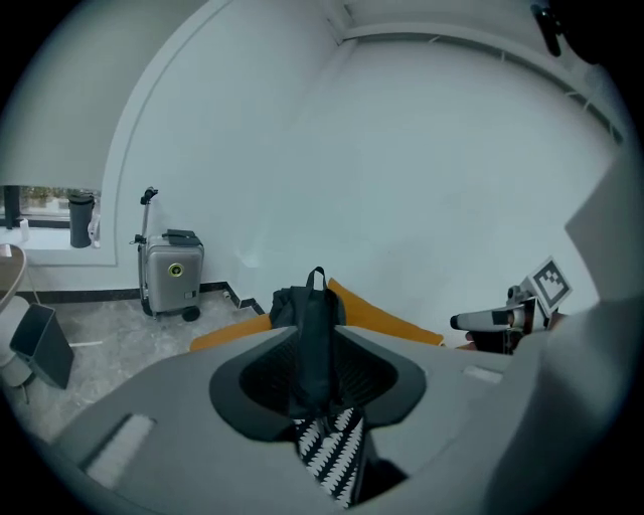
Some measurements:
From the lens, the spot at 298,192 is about 1.007 meters away.
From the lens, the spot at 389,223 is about 0.711 meters away.
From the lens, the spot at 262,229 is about 1.209 meters away.
